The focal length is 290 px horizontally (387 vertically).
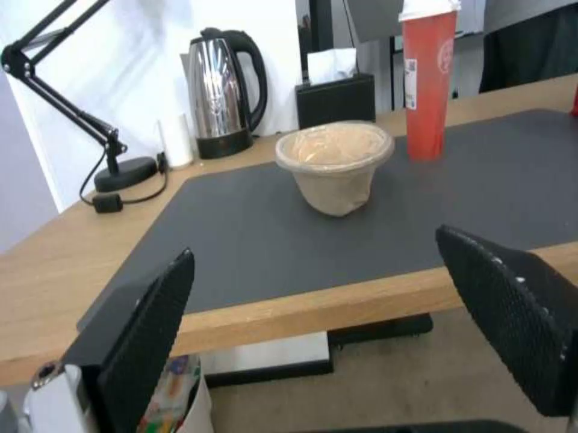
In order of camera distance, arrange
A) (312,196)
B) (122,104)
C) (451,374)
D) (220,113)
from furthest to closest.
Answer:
1. (451,374)
2. (122,104)
3. (220,113)
4. (312,196)

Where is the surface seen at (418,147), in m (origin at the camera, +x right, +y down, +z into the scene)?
(0.229, -0.093, 0.513)

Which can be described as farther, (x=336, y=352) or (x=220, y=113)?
(x=336, y=352)

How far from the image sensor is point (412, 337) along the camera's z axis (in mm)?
1278

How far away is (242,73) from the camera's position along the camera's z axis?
0.819 meters

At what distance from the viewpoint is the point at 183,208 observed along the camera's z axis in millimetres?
522

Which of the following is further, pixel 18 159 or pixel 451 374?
pixel 451 374

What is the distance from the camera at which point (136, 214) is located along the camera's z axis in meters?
0.555

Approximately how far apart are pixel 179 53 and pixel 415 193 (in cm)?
76.6

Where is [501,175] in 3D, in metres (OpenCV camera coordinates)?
(0.306, -0.046, 0.419)

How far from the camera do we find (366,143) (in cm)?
44.2

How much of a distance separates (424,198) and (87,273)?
0.473 meters

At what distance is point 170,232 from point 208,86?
0.397 meters

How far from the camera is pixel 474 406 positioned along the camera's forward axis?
3.334 feet

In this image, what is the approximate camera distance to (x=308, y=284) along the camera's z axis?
306 millimetres

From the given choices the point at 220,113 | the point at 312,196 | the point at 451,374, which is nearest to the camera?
the point at 312,196

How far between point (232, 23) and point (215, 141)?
0.281m

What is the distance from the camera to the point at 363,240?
1.156 ft

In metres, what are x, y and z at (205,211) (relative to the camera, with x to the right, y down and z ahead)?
(-0.141, -0.008, 0.497)

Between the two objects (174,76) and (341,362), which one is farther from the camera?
(341,362)

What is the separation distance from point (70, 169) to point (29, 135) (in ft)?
0.426

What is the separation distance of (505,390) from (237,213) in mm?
1135

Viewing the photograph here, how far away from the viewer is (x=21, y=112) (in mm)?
879
